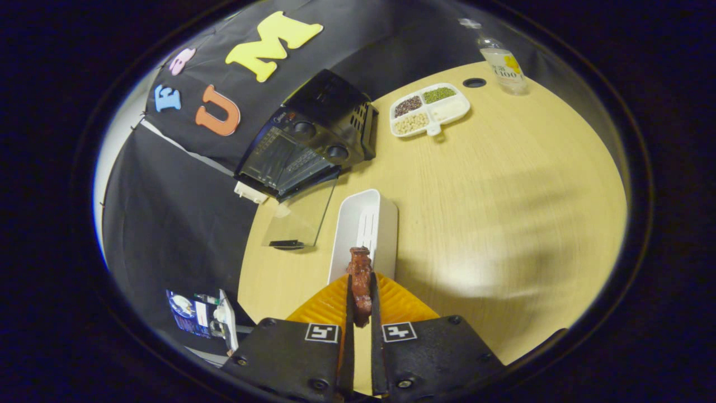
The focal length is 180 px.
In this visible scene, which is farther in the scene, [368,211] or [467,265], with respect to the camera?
[368,211]

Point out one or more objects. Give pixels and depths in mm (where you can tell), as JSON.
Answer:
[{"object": "wooden table", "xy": [503, 212], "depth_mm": 155}, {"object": "food", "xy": [361, 282]}, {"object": "orange ribbed mat", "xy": [400, 305], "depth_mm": 87}, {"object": "toaster oven", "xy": [310, 137], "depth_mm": 258}, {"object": "bottle", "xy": [503, 61]}, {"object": "white tray", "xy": [366, 235], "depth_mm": 259}]

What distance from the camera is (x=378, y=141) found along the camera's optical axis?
0.371 metres

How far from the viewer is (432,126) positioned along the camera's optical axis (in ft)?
0.870

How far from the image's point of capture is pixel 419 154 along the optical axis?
28.1 cm

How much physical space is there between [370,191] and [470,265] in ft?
0.543

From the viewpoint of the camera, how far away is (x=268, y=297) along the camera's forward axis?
377mm

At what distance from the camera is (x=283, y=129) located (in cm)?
24.0

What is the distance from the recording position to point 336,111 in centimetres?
28.6

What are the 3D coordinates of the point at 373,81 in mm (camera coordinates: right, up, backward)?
(35, 471, -466)

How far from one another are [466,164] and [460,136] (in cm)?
6.4

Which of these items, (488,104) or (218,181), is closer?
(488,104)

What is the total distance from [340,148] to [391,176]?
0.103m

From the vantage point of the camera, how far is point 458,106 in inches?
9.52

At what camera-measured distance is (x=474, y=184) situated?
0.644 ft

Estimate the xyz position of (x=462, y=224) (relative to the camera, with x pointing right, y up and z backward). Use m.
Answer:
(0.116, -0.027, -0.185)

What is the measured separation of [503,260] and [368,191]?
0.196 meters

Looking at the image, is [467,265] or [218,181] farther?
[218,181]
